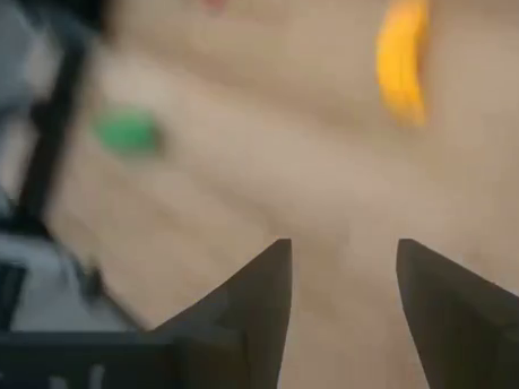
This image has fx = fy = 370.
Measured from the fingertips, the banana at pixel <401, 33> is 24.2 centimeters away.
